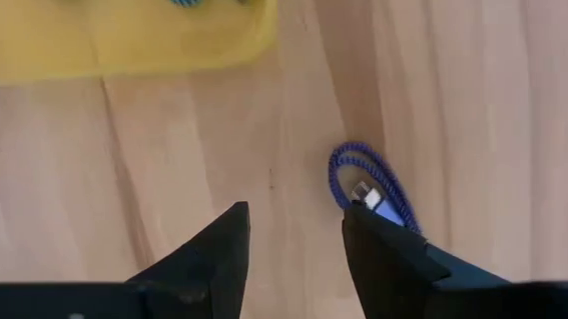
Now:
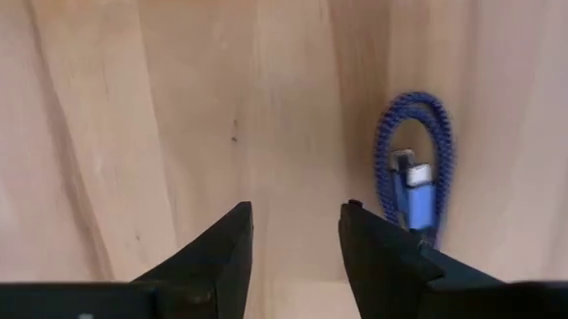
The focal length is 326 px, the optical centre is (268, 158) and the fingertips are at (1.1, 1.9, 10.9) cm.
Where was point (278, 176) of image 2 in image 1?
[308, 212]
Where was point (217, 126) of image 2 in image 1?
[257, 177]
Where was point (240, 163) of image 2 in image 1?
[278, 205]
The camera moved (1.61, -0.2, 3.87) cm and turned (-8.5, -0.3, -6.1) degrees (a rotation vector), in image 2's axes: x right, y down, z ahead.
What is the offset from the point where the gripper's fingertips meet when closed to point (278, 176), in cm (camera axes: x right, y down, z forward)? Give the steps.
Match in image 1: (308, 212)
Lens distortion: small
Without the rotation = (308, 212) rotated by (8.5, 0.3, 6.1) degrees = (306, 167)
Shift in x = 306 − 278 = 28 px
Pixels from centre = 306 − 268 = 38 px
Depth = (focal length × move right − pixels from centre × move ahead) / shift = (326 × 1.61 − 38 × 3.87) / 28 = (524.86 − 147.06) / 28 = 377.8 / 28 = 13.5 cm
Right of the camera = (x − centre x) × depth / focal length = (278 − 268) × 13.5 / 326 = 0.4 cm
Down from the camera = (y − centre y) × depth / focal length = (176 − 158) × 13.5 / 326 = 0.7 cm
Offset = (right, down, depth) − fingertips = (0.4, 0.7, 13.5) − (1.1, 1.9, 10.9) = (-0.7, -1.2, 2.6) cm
Is that point where the fingertips would close? no
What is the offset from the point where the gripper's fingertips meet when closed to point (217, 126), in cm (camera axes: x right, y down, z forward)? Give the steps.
Match in image 1: (257, 177)
Lens distortion: small
Without the rotation = (257, 177) rotated by (8.5, 0.3, 6.1) degrees = (259, 127)
Shift in x = 259 − 217 = 42 px
Pixels from centre = 259 − 268 = -9 px
Depth = (focal length × move right − pixels from centre × move ahead) / shift = (326 × 1.61 − (-9) × 3.87) / 42 = (524.86 − (-34.83)) / 42 = 559.69 / 42 = 13.3 cm
Right of the camera = (x − centre x) × depth / focal length = (217 − 268) × 13.3 / 326 = -2.1 cm
Down from the camera = (y − centre y) × depth / focal length = (126 − 158) × 13.3 / 326 = -1.3 cm
Offset = (right, down, depth) − fingertips = (-2.1, -1.3, 13.3) − (1.1, 1.9, 10.9) = (-3.2, -3.2, 2.4) cm
Is that point where the fingertips would close? no
